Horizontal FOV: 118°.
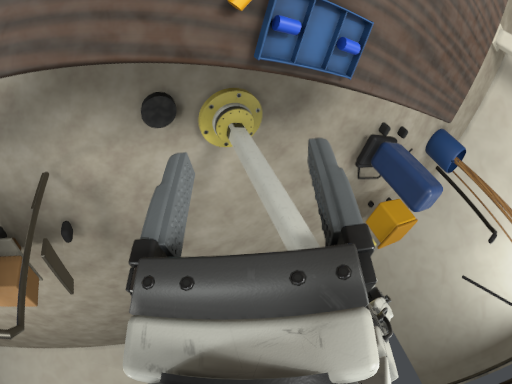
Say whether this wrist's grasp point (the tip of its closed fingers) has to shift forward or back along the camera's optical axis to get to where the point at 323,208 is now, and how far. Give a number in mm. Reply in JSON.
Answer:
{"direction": "back", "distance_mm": 30}

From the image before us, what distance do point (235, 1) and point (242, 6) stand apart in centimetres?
1.4

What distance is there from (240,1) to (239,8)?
0.01m

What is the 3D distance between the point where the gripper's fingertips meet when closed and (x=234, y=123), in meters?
1.17

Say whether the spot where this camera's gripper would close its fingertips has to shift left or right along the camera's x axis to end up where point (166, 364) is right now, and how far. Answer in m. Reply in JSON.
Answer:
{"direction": "left", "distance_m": 0.019}

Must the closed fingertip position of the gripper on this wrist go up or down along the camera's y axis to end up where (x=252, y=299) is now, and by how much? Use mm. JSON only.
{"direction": "down", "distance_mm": 47}

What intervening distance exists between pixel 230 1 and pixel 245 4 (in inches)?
0.89

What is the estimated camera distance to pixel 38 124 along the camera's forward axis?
883 millimetres

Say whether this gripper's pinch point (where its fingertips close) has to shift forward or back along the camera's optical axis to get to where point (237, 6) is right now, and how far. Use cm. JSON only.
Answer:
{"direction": "forward", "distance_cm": 16.1}

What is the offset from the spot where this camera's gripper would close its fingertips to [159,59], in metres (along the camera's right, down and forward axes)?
(-0.147, -0.189, 0.203)

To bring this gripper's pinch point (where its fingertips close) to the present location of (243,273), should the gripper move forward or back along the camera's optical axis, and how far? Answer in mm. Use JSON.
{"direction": "back", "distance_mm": 62}

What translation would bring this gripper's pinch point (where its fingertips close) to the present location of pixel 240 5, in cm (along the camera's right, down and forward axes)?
(-1.9, -25.2, 16.2)

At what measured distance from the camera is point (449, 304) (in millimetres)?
2979

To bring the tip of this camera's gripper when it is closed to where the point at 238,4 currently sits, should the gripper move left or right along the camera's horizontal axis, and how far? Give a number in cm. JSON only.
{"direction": "left", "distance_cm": 2.1}

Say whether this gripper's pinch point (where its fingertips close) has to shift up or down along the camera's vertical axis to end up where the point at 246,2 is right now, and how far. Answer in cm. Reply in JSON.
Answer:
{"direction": "up", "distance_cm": 25.9}

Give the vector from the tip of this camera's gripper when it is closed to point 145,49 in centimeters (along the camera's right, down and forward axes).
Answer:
(-16.4, -19.8, 18.1)

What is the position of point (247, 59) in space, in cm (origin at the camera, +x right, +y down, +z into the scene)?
(-1.5, -22.8, 38.7)

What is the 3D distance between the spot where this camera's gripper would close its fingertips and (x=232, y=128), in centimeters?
114.1

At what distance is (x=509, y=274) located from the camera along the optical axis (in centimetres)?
207.5

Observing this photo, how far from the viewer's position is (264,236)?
2455mm
